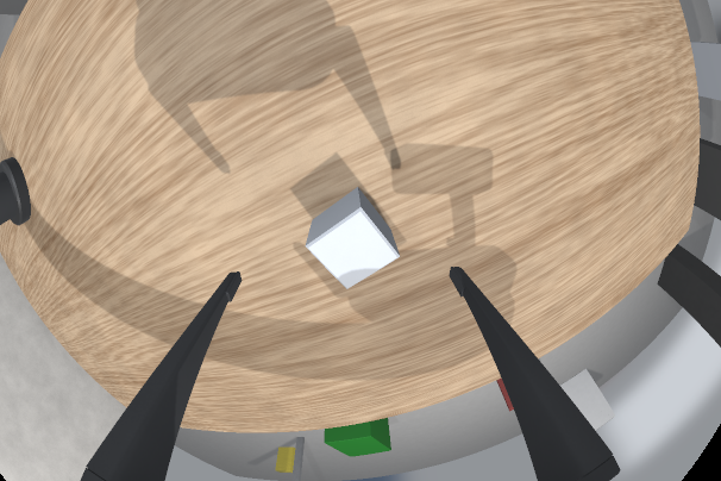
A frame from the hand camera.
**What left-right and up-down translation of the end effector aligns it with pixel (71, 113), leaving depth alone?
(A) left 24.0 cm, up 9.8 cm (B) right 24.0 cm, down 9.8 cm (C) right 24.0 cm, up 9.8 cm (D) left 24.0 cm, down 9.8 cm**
A

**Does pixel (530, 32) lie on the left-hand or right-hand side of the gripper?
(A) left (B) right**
B

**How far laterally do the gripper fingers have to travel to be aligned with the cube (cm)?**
Right 0.3 cm.

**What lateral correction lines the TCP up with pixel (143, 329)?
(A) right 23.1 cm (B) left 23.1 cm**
B

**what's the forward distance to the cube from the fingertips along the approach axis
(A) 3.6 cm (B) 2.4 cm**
B

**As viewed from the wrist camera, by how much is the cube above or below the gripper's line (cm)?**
Up 0.6 cm.

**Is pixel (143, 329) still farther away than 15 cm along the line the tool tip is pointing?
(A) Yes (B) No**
B

